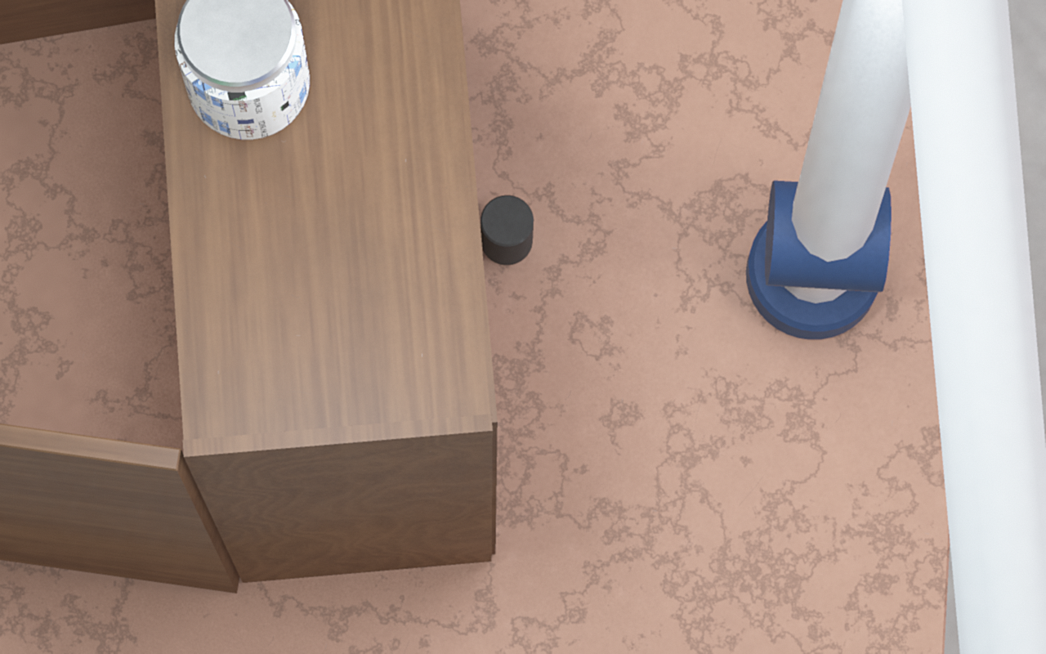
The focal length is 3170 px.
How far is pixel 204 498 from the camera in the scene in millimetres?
2073

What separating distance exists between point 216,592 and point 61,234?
12.16 inches

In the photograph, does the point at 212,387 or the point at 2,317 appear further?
the point at 2,317

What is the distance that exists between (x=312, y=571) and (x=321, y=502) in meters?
0.27

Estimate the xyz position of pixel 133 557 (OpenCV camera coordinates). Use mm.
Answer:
(-282, 167, 2299)

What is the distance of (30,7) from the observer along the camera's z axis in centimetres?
243.9

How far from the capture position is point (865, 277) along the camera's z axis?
7.645 ft

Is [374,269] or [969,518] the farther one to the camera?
[374,269]

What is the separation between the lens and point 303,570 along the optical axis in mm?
2376

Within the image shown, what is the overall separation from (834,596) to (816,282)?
248 mm

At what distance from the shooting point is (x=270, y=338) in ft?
6.43

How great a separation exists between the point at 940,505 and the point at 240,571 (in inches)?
21.10

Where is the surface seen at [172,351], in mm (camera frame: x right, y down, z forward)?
(-271, 19, 2450)

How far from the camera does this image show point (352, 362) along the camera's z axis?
77.02 inches

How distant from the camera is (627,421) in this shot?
8.007 ft

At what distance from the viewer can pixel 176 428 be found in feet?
7.99

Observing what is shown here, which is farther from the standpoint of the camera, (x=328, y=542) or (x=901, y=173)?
(x=901, y=173)
